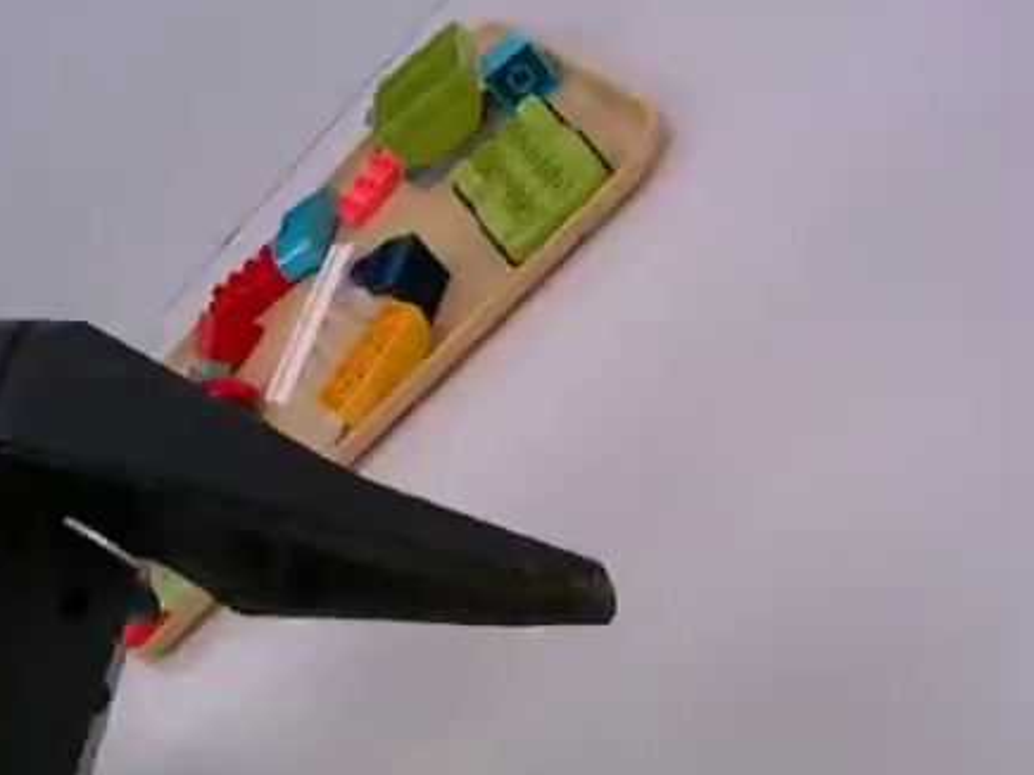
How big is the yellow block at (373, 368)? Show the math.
Actual size ≈ 6.1 cm
Endpoints: (338, 413), (419, 311)
Apparent size = sqrt((419 - 338)^2 + (413 - 311)^2) = 130 px
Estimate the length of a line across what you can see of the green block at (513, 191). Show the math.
Actual size ≈ 5.8 cm
Endpoints: (480, 224), (576, 131)
Apparent size = sqrt((576 - 480)^2 + (224 - 131)^2) = 134 px
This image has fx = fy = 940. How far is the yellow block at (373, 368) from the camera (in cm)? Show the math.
Depth = focal length * actual size / apparent size = 940 * 6.1 / 130 = 44.1 cm
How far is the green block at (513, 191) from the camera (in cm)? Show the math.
Depth = focal length * actual size / apparent size = 940 * 5.8 / 134 = 40.7 cm
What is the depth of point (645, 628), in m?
0.291
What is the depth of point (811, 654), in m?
0.250
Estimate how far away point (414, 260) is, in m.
0.450
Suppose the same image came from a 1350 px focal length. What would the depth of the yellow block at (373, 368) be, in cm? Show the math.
Depth = focal length * actual size / apparent size = 1350 * 6.1 / 130 = 63.3 cm
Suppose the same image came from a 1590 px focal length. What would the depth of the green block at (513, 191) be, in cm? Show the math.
Depth = focal length * actual size / apparent size = 1590 * 5.8 / 134 = 68.8 cm
